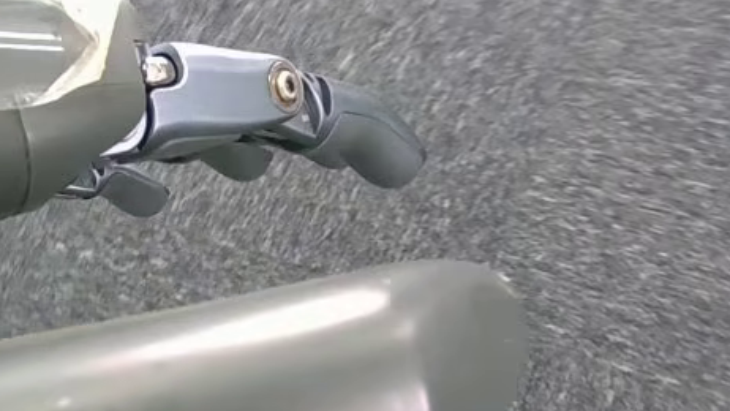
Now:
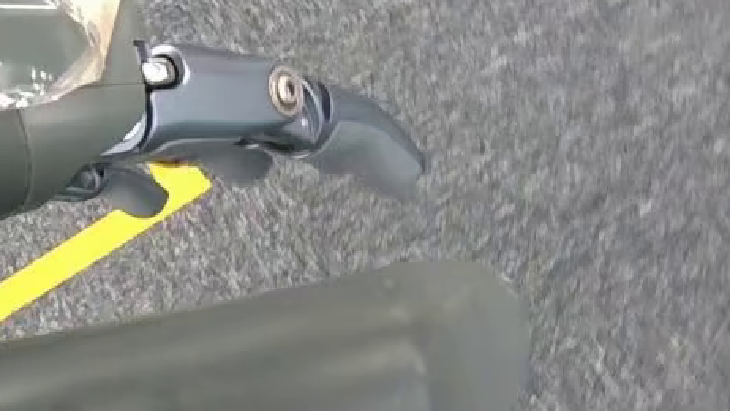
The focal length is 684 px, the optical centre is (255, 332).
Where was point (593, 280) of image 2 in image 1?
[637, 248]
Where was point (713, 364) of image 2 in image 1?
out of view
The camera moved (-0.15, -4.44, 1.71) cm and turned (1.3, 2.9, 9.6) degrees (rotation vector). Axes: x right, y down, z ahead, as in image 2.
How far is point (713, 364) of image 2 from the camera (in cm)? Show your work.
Same point in image 1: out of view, so can't triangulate
Depth by eye ≈ 36.2 cm
